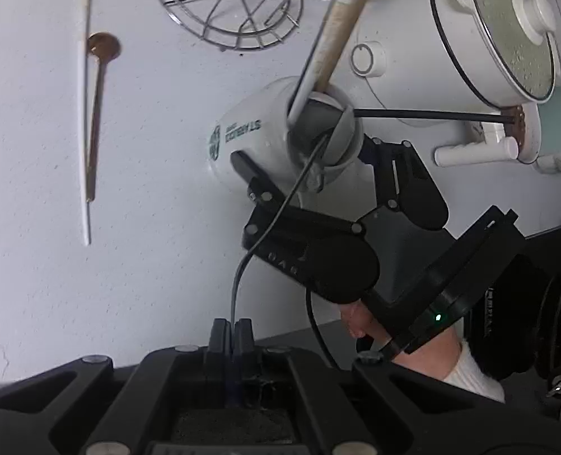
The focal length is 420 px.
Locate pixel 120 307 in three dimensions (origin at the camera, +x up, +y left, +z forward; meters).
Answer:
(-0.067, 0.133, 0.330)

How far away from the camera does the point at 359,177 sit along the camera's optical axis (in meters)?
0.45

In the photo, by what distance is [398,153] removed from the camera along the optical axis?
12.99 inches

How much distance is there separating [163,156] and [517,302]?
573 millimetres

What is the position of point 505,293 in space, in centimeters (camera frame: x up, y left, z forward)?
(-9.8, -35.0, 57.9)

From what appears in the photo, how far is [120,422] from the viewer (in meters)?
0.06

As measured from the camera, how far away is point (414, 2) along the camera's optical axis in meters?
0.36

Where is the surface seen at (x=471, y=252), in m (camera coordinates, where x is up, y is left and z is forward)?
(-0.014, -0.114, 0.232)

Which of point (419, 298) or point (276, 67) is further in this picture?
point (276, 67)

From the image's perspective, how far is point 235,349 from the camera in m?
0.11

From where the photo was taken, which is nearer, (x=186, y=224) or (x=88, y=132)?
(x=88, y=132)

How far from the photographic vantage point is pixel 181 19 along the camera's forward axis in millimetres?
359

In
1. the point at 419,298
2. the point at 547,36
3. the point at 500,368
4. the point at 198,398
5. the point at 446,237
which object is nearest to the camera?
the point at 198,398

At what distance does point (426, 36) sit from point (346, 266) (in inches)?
9.71

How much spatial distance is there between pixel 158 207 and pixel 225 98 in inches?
4.77

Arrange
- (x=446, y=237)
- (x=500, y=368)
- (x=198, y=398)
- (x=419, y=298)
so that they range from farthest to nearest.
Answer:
1. (x=500, y=368)
2. (x=446, y=237)
3. (x=419, y=298)
4. (x=198, y=398)

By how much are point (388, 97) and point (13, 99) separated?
1.243 ft

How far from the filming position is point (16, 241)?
11.39 inches

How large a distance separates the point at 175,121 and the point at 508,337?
1.894 feet

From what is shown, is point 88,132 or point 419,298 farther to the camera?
point 88,132

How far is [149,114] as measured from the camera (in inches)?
13.59

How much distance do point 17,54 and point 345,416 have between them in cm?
36.8

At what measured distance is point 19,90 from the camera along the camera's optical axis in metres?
0.29
